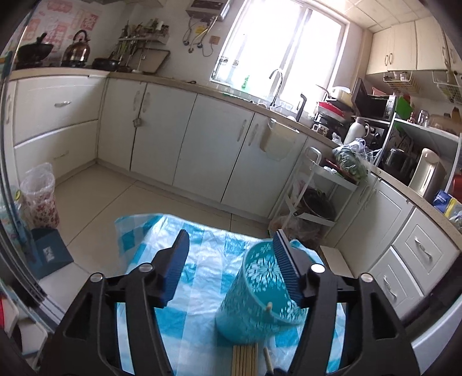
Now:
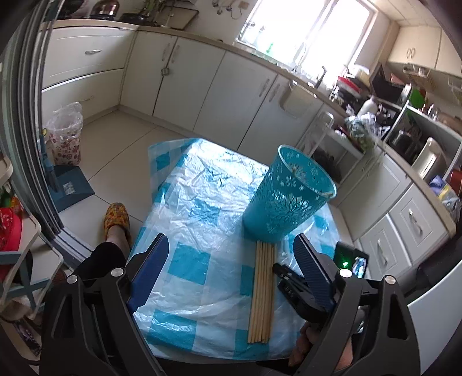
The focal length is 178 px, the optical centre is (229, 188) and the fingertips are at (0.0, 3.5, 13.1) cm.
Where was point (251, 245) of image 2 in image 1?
[227, 352]
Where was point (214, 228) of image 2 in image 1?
[179, 341]
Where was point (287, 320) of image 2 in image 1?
out of view
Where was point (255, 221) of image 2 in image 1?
[229, 328]
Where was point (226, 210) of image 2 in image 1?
[193, 315]
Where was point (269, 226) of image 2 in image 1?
[245, 333]
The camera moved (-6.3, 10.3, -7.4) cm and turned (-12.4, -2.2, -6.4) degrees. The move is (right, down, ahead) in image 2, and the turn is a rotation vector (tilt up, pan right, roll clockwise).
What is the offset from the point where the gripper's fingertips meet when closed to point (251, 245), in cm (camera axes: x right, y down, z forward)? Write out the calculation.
In image 1: (227, 352)
Lens distortion: too large to triangulate
Estimated depth ≈ 31.3 cm
Right of the camera ≈ 4.1 cm
Down from the camera ≈ 10.4 cm
From the fingertips = (right, down, depth) − fingertips = (4.1, 10.4, 31.3) − (0.0, 3.5, 13.1) = (4.1, 6.9, 18.2) cm
Is that point where the fingertips would close? no
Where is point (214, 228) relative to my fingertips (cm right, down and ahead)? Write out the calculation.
In image 1: (179, 341)
Lens distortion: too large to triangulate
Estimated depth ≈ 30.5 cm
Right of the camera ≈ -2.7 cm
Down from the camera ≈ 7.1 cm
From the fingertips = (right, down, depth) − fingertips = (-2.7, 7.1, 30.5) − (0.0, 3.5, 13.1) = (-2.7, 3.6, 17.4) cm
Is that point where the fingertips would close? no
